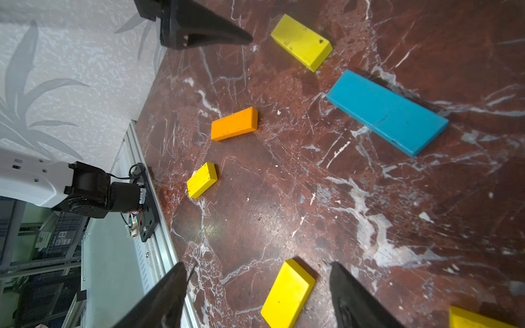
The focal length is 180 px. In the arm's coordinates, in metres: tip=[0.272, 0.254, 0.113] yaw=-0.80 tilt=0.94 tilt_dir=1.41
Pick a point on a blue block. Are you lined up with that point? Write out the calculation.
Blue block: at (405, 123)
Spot straight below the gripper: (328, 245)
Error right in the picture ≈ 0.071 m
Error up in the picture ≈ 0.090 m
Picture right, in the arm's axes = (cos(yaw), sin(yaw)) = (cos(-0.80), sin(-0.80)) = (0.697, -0.717)
Picture up, in the arm's axes = (-sin(yaw), cos(yaw)) = (0.717, 0.697)
Move = error right * picture right + error up * picture up = 0.071 * (0.697, -0.717) + 0.090 * (0.717, 0.697) = (0.114, 0.012) m
Goal = tip + move = (0.272, 0.254) + (0.114, 0.012) = (0.386, 0.266) m
Length of the move = sqrt(0.114^2 + 0.012^2) = 0.115 m
Lined up (within 0.02 m)? 0.115 >= 0.02, so no
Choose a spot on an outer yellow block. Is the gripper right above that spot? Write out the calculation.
Outer yellow block: at (203, 179)
Spot straight below the gripper: (328, 245)
Error right in the picture ≈ -0.184 m
Error up in the picture ≈ 0.075 m
Picture right, in the arm's axes = (cos(yaw), sin(yaw)) = (cos(-0.80), sin(-0.80)) = (0.697, -0.717)
Picture up, in the arm's axes = (-sin(yaw), cos(yaw)) = (0.717, 0.697)
Move = error right * picture right + error up * picture up = -0.184 * (0.697, -0.717) + 0.075 * (0.717, 0.697) = (-0.074, 0.184) m
Goal = tip + move = (0.272, 0.254) + (-0.074, 0.184) = (0.198, 0.438) m
Length of the move = sqrt((-0.074)^2 + 0.184^2) = 0.198 m
Lined up (within 0.02 m)? 0.198 >= 0.02, so no
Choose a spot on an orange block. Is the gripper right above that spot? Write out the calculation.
Orange block: at (239, 123)
Spot straight below the gripper: (328, 245)
Error right in the picture ≈ -0.107 m
Error up in the picture ≈ 0.143 m
Picture right, in the arm's axes = (cos(yaw), sin(yaw)) = (cos(-0.80), sin(-0.80)) = (0.697, -0.717)
Picture up, in the arm's axes = (-sin(yaw), cos(yaw)) = (0.717, 0.697)
Move = error right * picture right + error up * picture up = -0.107 * (0.697, -0.717) + 0.143 * (0.717, 0.697) = (0.028, 0.176) m
Goal = tip + move = (0.272, 0.254) + (0.028, 0.176) = (0.300, 0.430) m
Length of the move = sqrt(0.028^2 + 0.176^2) = 0.178 m
Lined up (within 0.02 m)? 0.178 >= 0.02, so no
